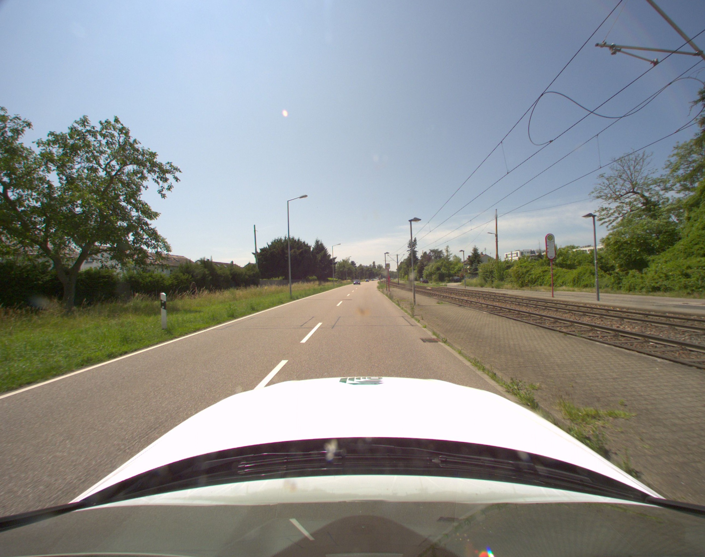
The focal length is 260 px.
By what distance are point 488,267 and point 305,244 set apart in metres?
41.4

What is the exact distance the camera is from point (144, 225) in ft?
51.4

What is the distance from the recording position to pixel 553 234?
53.8 feet

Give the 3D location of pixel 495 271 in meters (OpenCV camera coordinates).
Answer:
(21.14, -0.84, 40.47)

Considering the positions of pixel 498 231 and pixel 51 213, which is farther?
pixel 498 231

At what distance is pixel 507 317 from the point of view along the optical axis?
9.72 m

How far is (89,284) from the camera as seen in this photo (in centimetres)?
1658

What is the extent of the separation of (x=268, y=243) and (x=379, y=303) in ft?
148

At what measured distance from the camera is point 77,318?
31.3 feet

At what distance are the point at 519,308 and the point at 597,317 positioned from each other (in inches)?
149

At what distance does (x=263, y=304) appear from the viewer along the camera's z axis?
53.7 ft

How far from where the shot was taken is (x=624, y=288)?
18960 mm

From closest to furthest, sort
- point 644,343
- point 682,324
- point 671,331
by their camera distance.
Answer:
point 644,343 < point 671,331 < point 682,324

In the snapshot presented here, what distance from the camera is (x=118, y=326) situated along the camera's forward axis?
830 centimetres

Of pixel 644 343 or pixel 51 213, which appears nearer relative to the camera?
pixel 644 343

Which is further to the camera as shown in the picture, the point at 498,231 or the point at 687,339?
the point at 498,231

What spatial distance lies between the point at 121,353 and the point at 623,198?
4257 centimetres

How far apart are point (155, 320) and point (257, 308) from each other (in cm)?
475

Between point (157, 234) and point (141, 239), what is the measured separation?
294 centimetres

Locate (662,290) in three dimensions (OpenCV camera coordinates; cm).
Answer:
(1882, 84, 1625)

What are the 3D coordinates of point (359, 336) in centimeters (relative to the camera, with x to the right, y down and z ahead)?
(4, 160, 717)

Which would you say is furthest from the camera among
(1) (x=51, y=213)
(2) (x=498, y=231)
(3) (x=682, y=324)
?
(2) (x=498, y=231)

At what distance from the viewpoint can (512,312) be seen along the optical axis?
1199 cm
